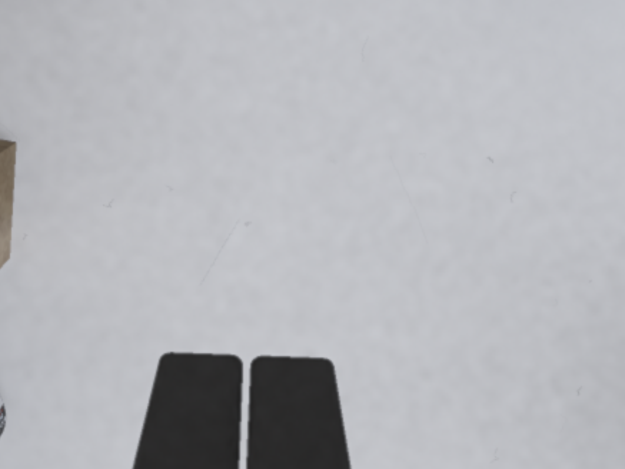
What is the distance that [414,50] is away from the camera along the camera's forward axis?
332 millimetres

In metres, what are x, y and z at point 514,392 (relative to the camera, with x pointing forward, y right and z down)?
(0.388, 0.099, 0.078)

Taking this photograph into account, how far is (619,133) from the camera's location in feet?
1.133

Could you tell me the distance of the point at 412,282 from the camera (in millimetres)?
367

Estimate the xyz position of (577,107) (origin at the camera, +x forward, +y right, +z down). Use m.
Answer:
(0.341, 0.112, -0.054)

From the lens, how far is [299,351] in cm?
37.8

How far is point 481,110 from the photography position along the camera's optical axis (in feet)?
1.118

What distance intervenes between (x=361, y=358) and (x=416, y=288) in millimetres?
45

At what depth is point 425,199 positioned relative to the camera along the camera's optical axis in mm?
353

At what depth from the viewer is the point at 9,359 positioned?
37.7cm

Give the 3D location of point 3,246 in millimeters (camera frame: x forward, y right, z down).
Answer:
(346, -141, 5)

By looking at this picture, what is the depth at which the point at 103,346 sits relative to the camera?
375mm

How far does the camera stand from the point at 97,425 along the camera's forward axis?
0.391 m
